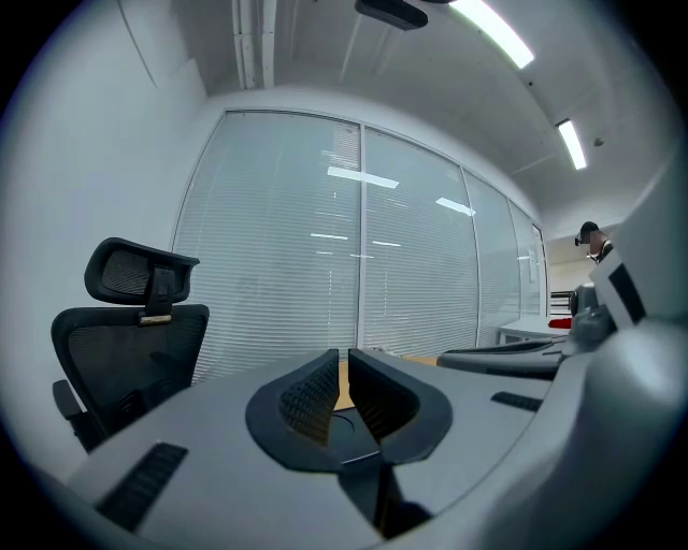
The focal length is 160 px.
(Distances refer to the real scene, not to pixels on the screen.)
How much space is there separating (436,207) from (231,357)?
64.41 inches

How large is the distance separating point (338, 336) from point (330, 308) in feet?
0.509

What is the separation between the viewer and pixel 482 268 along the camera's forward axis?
1.186 metres

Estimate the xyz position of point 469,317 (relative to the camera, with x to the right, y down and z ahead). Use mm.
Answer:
(1002, 349, 1089)

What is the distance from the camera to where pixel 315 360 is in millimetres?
89

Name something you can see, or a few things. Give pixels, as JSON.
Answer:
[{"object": "chair", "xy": [129, 321]}]

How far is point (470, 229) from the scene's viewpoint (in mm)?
1195

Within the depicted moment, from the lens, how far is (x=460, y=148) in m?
1.345

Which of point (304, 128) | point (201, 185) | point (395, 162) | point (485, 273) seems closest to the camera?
point (201, 185)

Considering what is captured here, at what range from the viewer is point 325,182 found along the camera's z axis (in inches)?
34.93

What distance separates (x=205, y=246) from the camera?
0.687 meters

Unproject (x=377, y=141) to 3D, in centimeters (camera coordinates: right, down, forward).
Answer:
(26.2, -101.9, 103.0)

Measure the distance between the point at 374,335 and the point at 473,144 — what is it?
2.675 m

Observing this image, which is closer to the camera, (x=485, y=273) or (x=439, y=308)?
(x=439, y=308)

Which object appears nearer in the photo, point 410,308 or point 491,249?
point 410,308

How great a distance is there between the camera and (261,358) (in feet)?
2.332

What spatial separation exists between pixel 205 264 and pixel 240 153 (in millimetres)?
708

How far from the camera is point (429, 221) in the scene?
1.060 meters
